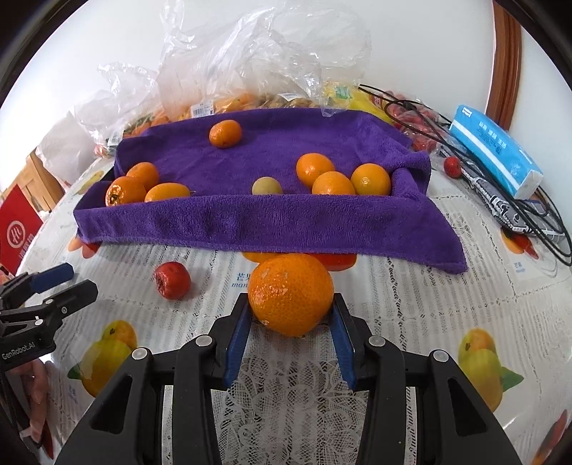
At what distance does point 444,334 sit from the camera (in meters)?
0.10

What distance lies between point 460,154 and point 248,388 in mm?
338

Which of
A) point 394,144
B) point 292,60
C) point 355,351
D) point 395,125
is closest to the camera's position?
point 355,351

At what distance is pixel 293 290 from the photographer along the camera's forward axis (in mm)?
93

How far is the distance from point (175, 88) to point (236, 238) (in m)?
0.30

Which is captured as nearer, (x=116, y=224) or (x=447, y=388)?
(x=447, y=388)

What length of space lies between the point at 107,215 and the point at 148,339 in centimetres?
11.3

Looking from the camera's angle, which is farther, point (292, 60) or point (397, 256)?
point (292, 60)

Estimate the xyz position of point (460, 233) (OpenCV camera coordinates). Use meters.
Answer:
(0.153, -0.009, 0.154)

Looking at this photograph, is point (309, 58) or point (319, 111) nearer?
point (309, 58)

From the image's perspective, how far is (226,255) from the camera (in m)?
0.15

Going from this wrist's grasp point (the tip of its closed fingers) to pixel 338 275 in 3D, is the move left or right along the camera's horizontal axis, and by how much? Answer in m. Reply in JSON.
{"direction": "right", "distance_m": 0.030}

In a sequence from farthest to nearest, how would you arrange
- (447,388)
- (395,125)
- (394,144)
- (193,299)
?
(395,125) → (394,144) → (193,299) → (447,388)

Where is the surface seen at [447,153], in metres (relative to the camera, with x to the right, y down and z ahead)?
(0.215, -0.122, 0.226)

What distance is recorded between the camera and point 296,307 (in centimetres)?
9.3

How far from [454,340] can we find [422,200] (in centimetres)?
9.3

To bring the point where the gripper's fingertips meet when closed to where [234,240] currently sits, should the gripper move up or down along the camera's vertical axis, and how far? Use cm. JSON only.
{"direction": "up", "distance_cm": 3.8}

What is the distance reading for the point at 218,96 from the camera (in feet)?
0.97

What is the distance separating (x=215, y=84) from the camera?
0.893ft

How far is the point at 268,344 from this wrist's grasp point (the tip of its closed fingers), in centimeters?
2.9

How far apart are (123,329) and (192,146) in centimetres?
25.6

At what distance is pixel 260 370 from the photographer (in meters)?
0.10

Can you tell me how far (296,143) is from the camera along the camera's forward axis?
0.825ft

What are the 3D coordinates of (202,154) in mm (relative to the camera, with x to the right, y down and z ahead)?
(-111, -112, 248)

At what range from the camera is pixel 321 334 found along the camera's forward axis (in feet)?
0.37

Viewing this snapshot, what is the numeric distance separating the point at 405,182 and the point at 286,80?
274 millimetres

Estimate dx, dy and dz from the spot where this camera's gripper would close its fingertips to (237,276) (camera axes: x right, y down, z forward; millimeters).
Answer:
(-36, -15, 11)
